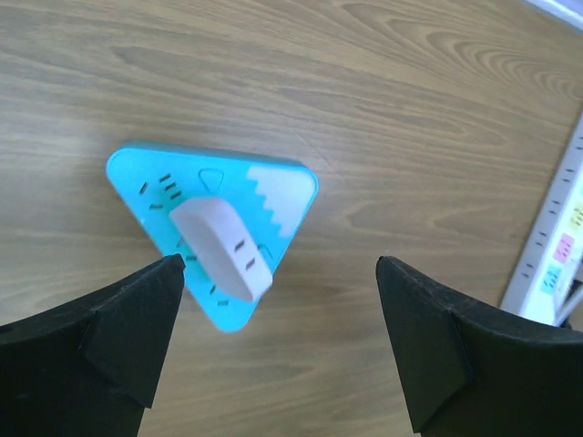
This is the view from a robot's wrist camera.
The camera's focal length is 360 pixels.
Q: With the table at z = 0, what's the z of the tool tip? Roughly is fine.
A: 137 millimetres.
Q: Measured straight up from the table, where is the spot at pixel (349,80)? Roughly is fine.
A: 0 millimetres.
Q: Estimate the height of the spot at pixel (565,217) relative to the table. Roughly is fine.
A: 29 millimetres.
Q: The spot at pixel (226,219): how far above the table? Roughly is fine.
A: 89 millimetres.
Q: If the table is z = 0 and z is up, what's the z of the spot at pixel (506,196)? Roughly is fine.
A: 0 millimetres.
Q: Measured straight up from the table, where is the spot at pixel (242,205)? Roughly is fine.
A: 42 millimetres.
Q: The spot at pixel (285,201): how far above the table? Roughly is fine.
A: 47 millimetres.
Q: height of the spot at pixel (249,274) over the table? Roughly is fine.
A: 91 millimetres.
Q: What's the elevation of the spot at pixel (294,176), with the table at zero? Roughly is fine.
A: 49 millimetres.
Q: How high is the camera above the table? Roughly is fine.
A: 268 millimetres.
